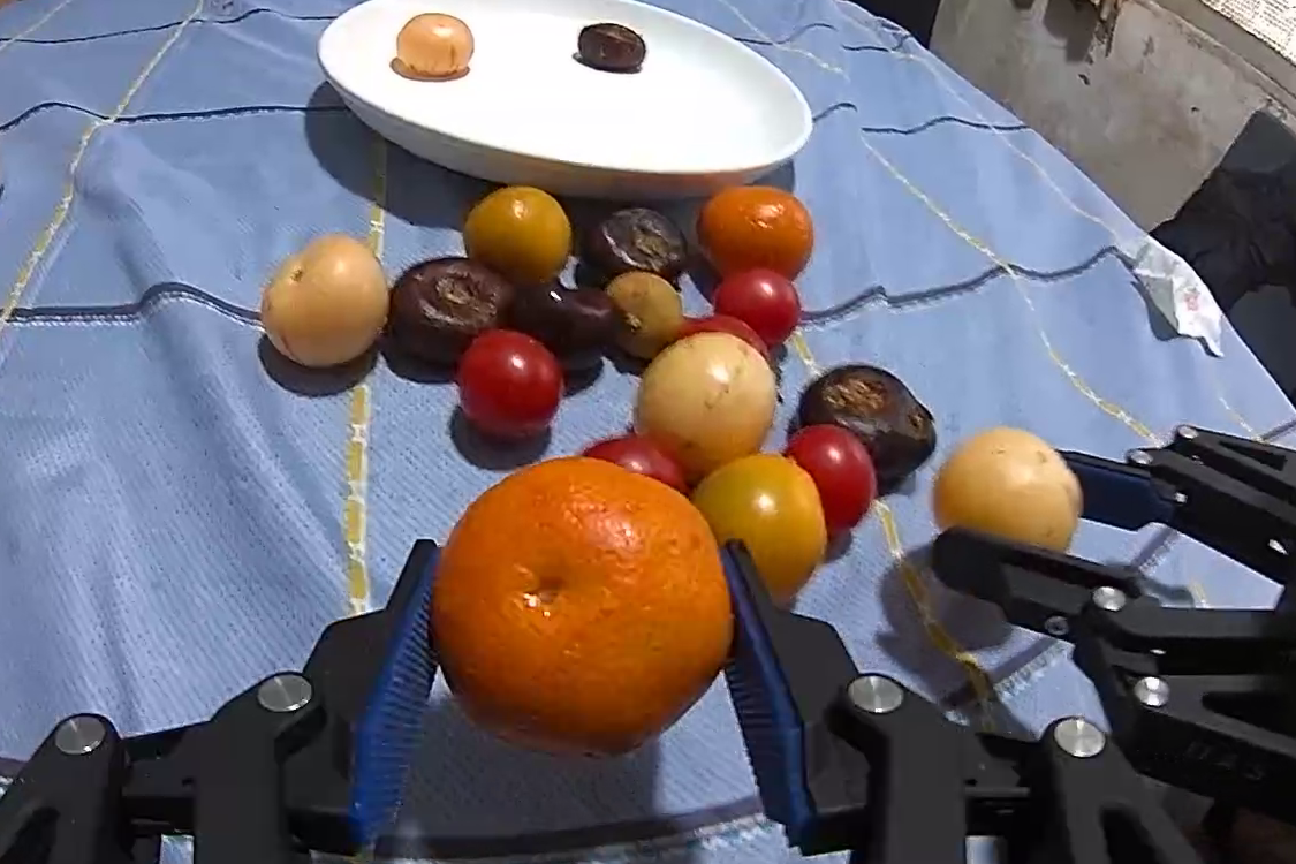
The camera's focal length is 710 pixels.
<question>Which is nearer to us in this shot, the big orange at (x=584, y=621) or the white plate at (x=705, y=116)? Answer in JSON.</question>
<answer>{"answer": "big orange"}</answer>
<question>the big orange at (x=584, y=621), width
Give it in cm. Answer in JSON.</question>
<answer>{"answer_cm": 4.3}</answer>
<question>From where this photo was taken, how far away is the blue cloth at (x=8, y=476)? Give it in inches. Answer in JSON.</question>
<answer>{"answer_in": 6.4}</answer>
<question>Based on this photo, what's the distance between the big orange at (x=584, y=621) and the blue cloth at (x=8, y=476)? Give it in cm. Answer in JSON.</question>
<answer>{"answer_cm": 18.7}</answer>
